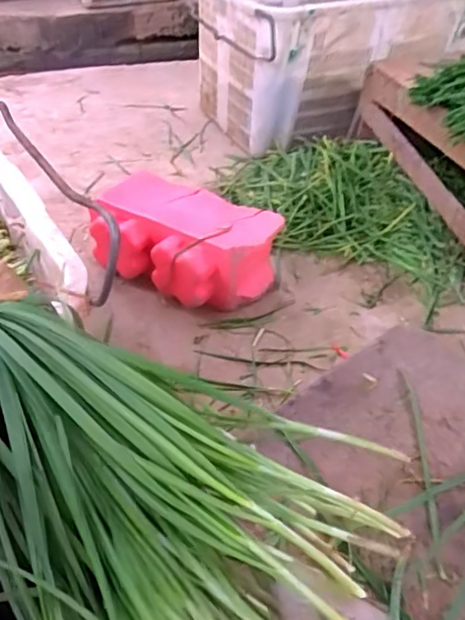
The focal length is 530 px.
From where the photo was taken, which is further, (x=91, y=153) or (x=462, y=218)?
(x=91, y=153)

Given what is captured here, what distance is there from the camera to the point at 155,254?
99.1 centimetres

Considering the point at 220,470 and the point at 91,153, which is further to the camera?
the point at 91,153

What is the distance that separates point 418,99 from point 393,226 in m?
0.247

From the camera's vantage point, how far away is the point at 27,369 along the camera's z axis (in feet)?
0.936

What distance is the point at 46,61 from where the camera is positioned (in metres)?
2.008

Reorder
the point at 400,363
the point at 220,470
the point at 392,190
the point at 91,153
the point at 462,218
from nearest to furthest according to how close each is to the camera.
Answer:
the point at 220,470 < the point at 400,363 < the point at 462,218 < the point at 392,190 < the point at 91,153

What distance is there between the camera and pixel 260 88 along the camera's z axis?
4.472ft

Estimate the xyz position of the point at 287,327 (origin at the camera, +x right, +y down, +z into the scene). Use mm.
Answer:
(93, 36, 1010)

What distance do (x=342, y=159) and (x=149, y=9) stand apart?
1.347 m

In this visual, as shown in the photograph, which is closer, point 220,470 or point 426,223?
point 220,470

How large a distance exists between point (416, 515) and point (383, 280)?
2.179 ft

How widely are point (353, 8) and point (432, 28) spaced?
8.91 inches

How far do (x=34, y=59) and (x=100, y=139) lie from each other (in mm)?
775

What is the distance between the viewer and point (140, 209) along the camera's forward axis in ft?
3.352

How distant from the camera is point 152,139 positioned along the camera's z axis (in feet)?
5.044

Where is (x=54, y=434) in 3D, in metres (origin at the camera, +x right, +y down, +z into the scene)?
(-0.097, 0.068, 0.274)

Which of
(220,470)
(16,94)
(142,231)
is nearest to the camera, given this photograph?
(220,470)

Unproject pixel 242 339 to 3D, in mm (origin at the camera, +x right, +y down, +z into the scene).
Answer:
(12, 57, 974)

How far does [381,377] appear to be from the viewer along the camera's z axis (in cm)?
66.3

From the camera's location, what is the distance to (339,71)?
1.418 m

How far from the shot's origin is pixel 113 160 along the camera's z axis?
140.8cm

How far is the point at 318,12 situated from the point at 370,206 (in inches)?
17.38
